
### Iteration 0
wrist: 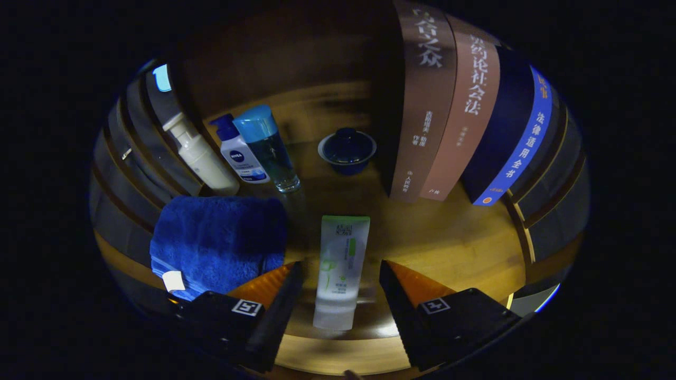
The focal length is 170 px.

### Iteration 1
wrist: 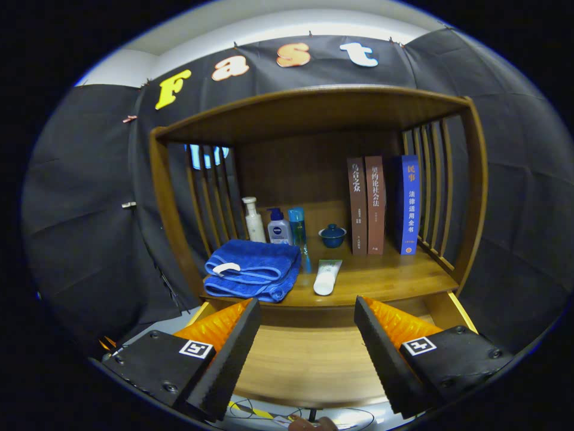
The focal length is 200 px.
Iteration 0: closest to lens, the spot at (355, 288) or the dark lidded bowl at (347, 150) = spot at (355, 288)
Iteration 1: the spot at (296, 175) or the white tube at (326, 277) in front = white tube at (326, 277)
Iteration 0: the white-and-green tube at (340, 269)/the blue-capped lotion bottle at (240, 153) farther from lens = blue-capped lotion bottle
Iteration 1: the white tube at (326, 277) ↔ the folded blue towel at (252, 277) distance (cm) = 13.7
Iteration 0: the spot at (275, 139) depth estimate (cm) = 16.2
